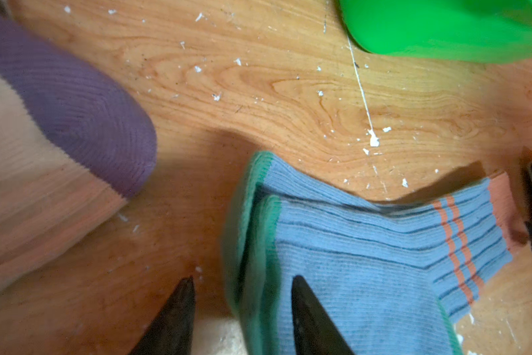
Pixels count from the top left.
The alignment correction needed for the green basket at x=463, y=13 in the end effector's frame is 12.9 cm right and 10.1 cm up.
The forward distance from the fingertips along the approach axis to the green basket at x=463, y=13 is 8.8 cm.
